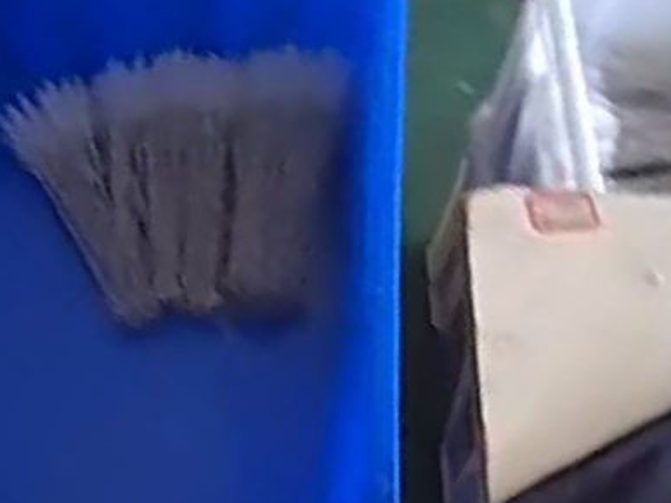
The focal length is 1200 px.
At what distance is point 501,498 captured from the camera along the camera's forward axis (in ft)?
1.792

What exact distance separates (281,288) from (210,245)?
76 mm

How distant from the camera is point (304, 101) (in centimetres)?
110.7

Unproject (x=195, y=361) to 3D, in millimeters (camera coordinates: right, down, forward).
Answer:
(-117, 92, 991)

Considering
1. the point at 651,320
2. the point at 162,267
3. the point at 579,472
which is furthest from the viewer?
the point at 162,267

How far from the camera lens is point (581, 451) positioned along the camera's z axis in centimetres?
56.5

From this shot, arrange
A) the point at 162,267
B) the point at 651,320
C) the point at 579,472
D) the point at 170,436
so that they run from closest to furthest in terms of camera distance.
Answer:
the point at 579,472 → the point at 651,320 → the point at 170,436 → the point at 162,267

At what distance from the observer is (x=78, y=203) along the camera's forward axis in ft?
3.491

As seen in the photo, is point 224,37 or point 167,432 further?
point 224,37

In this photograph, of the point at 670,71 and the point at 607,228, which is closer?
the point at 607,228

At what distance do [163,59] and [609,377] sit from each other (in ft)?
2.124

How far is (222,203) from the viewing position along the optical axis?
1.070 metres

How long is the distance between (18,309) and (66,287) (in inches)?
1.83

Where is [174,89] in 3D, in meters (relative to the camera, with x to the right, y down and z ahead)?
(-0.150, -0.150, 1.108)

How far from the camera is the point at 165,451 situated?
0.920 m

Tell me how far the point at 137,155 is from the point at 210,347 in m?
0.201

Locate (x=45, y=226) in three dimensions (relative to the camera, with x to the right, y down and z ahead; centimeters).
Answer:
(-26.0, -2.3, 106.1)

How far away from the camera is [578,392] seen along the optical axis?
58.4cm

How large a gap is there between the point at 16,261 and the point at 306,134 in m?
0.285

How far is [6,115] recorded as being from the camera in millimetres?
1078

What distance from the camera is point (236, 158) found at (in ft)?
3.571

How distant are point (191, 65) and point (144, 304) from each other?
23.7cm

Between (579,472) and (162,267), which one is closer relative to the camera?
(579,472)
